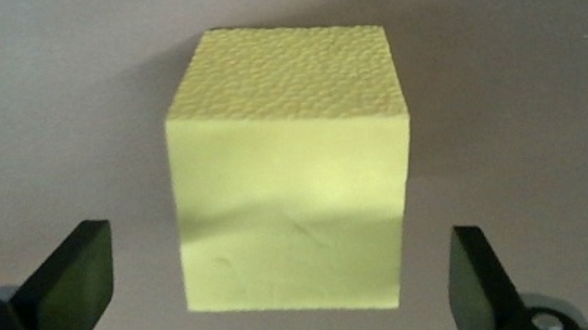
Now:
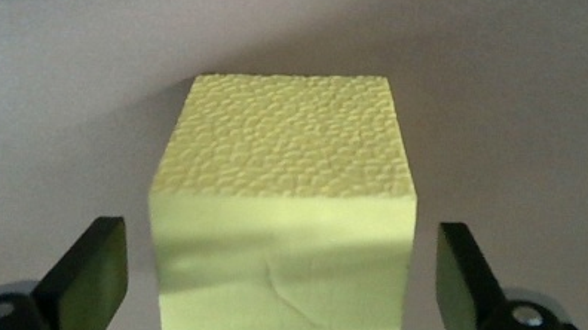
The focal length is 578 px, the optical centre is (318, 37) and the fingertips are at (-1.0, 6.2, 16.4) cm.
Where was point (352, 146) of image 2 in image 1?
[350, 79]
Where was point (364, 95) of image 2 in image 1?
[362, 41]
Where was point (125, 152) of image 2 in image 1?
[142, 106]
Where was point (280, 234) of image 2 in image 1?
[286, 155]
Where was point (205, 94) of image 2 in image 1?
[214, 44]
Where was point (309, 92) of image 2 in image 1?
[310, 40]
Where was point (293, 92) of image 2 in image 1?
[295, 40]
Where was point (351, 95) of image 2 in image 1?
[349, 41]
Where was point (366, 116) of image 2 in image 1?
[363, 57]
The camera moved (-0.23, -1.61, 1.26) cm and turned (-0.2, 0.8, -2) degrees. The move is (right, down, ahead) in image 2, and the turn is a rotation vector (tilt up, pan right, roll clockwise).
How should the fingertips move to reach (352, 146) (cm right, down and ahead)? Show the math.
Match in image 1: (350, 79)
Lens distortion: small
Without the rotation = (350, 79) rotated by (0.2, -0.8, 2) degrees = (340, 78)
Shift in y = 78 - 146 = -68 px
Pixels from centre = 78 - 37 = 41 px
Depth = (focal length · move down - pixels from centre · move ahead) / shift = (578 · (-1.61) - 41 · 1.26) / (-68) = (-930.58 - 51.66) / (-68) = -982.24 / (-68) = 14.4 cm
Right of the camera = (x - centre x) · depth / focal length = (352 - 318) · 14.4 / 578 = 0.8 cm
Down from the camera = (y - centre y) · depth / focal length = (146 - 37) · 14.4 / 578 = 2.7 cm
From the fingertips = (right, down, depth) - fingertips = (0.8, 2.7, 14.4) - (-1.0, 6.2, 16.4) = (1.8, -3.5, -2.0) cm
Would the fingertips close on that exact spot? no
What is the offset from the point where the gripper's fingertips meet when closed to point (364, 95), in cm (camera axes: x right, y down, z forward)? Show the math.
Match in image 1: (362, 41)
Lens distortion: small
Without the rotation = (362, 41) rotated by (0.2, -0.8, 2) degrees = (354, 40)
Shift in y = 40 - 95 = -55 px
Pixels from centre = 40 - 37 = 3 px
Depth = (focal length · move down - pixels from centre · move ahead) / shift = (578 · (-1.61) - 3 · 1.26) / (-55) = (-930.58 - 3.78) / (-55) = -934.36 / (-55) = 17.0 cm
Right of the camera = (x - centre x) · depth / focal length = (364 - 318) · 17.0 / 578 = 1.4 cm
Down from the camera = (y - centre y) · depth / focal length = (95 - 37) · 17.0 / 578 = 1.7 cm
From the fingertips = (right, down, depth) - fingertips = (1.4, 1.7, 17.0) - (-1.0, 6.2, 16.4) = (2.4, -4.5, 0.6) cm
Would the fingertips close on that exact spot? no
